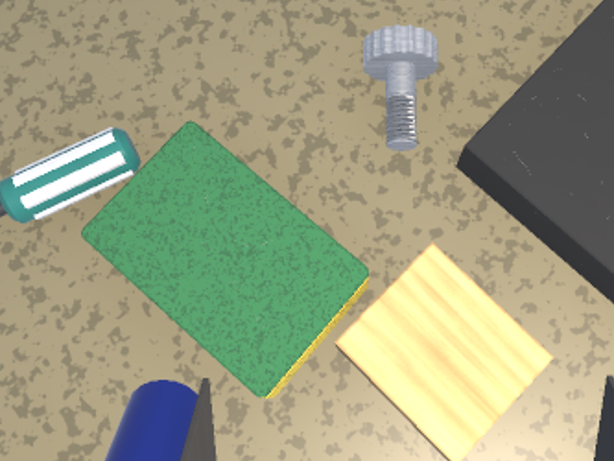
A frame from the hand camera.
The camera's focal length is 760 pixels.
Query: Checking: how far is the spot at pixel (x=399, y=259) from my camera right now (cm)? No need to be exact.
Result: The depth of the spot at pixel (x=399, y=259) is 38 cm.
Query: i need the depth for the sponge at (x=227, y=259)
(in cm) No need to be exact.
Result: The range from the camera to the sponge at (x=227, y=259) is 35 cm.
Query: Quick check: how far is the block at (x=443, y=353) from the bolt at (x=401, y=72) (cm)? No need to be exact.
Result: The actual distance between the block at (x=443, y=353) and the bolt at (x=401, y=72) is close to 14 cm.
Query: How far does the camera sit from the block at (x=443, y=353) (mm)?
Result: The block at (x=443, y=353) is at a depth of 332 mm.
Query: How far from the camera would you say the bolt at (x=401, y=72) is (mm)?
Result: The camera sees the bolt at (x=401, y=72) at a depth of 374 mm.
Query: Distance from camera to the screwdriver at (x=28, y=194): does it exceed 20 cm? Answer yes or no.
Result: yes
